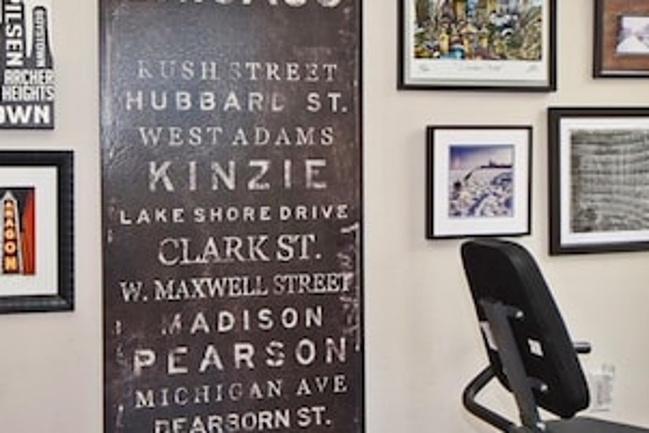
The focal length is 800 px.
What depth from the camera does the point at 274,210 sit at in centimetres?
231

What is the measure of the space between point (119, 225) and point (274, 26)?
718 mm

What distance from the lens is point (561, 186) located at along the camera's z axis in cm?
262

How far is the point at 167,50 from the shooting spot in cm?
218

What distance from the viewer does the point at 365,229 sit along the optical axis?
2.42 metres

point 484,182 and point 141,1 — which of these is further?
point 484,182

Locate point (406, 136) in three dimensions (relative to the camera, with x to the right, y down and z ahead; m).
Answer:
(0.24, -0.24, 2.45)

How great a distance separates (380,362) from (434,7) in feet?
3.55

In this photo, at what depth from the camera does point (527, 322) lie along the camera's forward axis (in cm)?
190

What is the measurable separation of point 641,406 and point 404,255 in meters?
0.99

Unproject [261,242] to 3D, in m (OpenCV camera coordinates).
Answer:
(-0.18, 0.07, 2.31)

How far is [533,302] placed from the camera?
1.86 metres

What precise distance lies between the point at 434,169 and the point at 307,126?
1.37 feet

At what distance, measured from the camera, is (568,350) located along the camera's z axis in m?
1.86

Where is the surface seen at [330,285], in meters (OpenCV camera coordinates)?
(0.01, 0.20, 2.38)

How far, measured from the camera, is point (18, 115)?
205 cm

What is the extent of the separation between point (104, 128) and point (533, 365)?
125 cm

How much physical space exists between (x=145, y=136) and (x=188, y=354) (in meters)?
0.62

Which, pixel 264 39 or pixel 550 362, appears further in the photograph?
pixel 264 39

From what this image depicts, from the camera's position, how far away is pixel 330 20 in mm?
2333

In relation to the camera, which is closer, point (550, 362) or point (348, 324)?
point (550, 362)
